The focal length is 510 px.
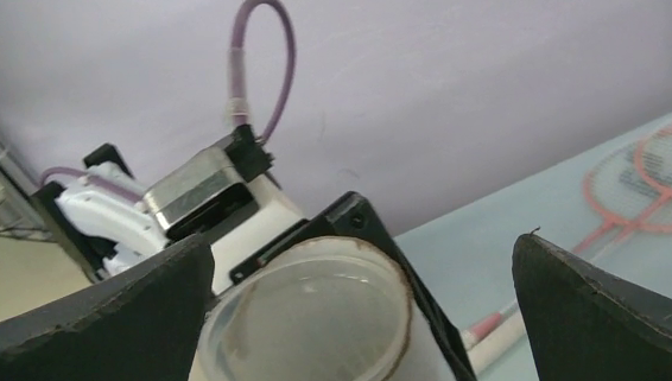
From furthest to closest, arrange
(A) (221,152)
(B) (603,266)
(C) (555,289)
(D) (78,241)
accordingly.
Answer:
(B) (603,266) > (D) (78,241) > (A) (221,152) > (C) (555,289)

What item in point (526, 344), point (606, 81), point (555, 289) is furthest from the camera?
point (606, 81)

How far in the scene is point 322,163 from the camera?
806mm

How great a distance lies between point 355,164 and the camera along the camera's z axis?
0.82m

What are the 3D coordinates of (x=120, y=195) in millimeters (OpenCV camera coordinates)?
(-199, 4, 483)

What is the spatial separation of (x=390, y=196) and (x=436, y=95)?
0.611 ft

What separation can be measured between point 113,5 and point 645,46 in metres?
0.80

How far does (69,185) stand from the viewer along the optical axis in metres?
0.51

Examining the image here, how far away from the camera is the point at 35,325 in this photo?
0.286 feet

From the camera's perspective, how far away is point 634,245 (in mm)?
648

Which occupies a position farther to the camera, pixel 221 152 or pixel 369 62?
pixel 369 62

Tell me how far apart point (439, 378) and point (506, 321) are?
48.5 cm

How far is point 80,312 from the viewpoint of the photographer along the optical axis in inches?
3.63

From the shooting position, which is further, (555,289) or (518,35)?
(518,35)

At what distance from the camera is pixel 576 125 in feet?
2.80

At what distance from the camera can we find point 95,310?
94 millimetres

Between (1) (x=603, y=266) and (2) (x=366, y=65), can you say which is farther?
(2) (x=366, y=65)

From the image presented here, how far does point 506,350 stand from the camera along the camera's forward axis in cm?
59.9

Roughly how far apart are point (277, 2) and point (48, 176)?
1.334 feet

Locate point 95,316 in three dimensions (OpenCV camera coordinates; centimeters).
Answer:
(-4.1, 2.2, 9.0)

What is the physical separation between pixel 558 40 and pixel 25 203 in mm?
814

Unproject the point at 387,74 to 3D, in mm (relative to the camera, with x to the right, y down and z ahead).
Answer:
(77, -172, 752)

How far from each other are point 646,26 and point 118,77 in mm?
798
